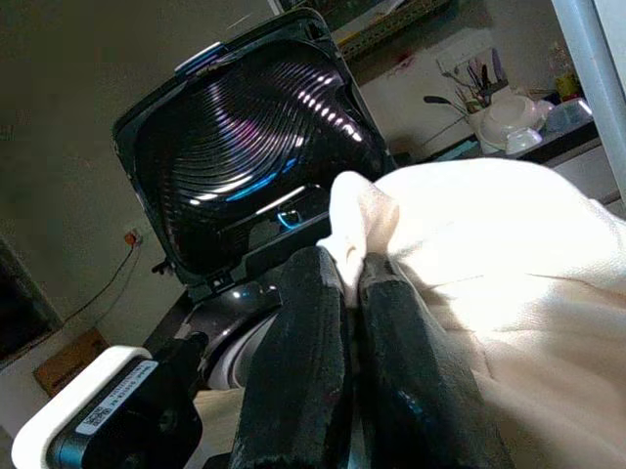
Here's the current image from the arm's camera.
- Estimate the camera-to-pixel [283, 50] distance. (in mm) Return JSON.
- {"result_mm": 680}
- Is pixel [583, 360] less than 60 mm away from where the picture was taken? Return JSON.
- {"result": false}
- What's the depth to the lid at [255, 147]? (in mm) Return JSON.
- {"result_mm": 702}
